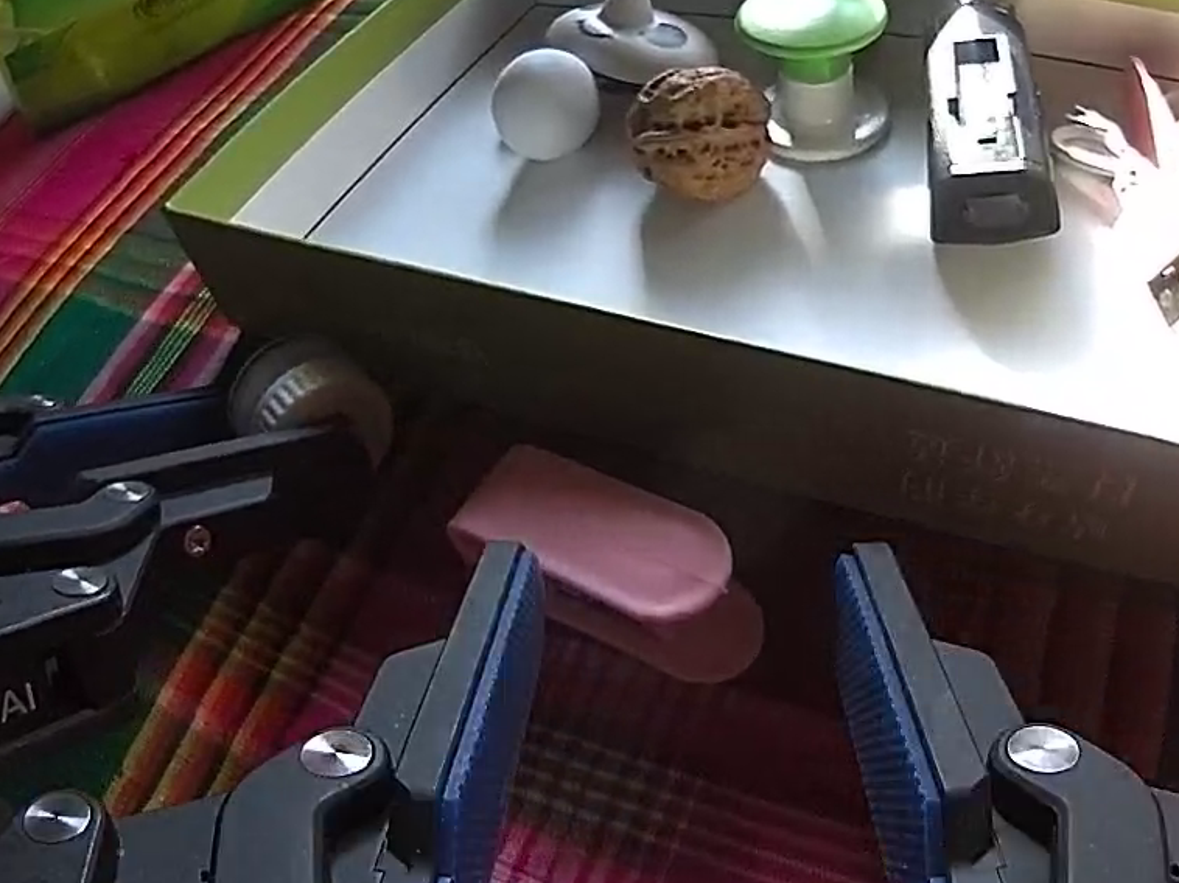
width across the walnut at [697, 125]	2.9 cm.
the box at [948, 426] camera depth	12.5 cm.
